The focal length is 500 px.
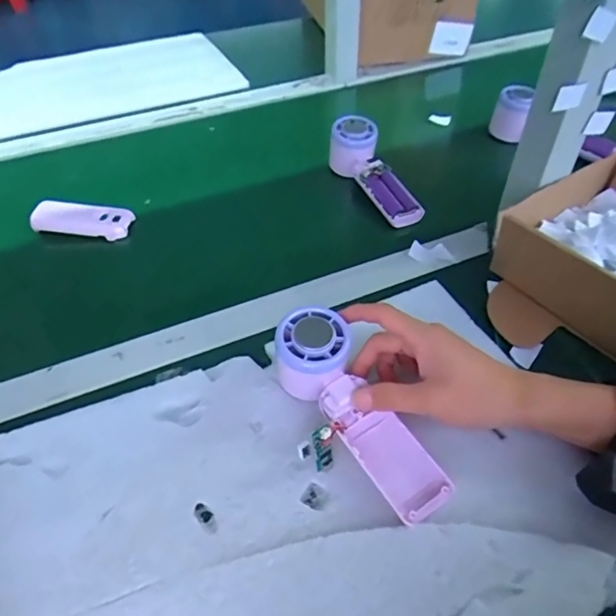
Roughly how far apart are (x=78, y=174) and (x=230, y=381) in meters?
0.455

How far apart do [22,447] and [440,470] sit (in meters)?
0.301

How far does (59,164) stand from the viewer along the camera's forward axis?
67.8 centimetres

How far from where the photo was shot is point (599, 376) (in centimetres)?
42.3

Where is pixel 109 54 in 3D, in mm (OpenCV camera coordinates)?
(-336, -429, 840)

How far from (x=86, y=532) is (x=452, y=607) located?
9.18 inches

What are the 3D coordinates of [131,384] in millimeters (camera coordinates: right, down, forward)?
(-148, 64, 416)

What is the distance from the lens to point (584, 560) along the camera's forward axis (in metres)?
0.304

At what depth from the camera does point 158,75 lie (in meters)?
0.828

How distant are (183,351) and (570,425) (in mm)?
307

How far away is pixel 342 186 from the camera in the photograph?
2.098 feet

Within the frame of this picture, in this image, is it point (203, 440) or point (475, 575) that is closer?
point (475, 575)

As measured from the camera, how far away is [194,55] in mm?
840

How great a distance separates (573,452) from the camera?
348 mm

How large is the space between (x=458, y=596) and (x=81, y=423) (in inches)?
11.25

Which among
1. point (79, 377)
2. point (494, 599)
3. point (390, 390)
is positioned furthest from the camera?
point (79, 377)

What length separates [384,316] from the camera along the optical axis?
0.365 meters

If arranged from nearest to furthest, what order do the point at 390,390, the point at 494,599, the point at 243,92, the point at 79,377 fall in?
the point at 494,599 → the point at 390,390 → the point at 79,377 → the point at 243,92

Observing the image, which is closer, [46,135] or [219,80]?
[46,135]

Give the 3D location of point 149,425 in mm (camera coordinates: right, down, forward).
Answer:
(-121, 90, 378)

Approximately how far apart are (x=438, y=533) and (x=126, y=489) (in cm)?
21.1

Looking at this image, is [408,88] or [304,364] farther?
[408,88]

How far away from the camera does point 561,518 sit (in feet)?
1.065
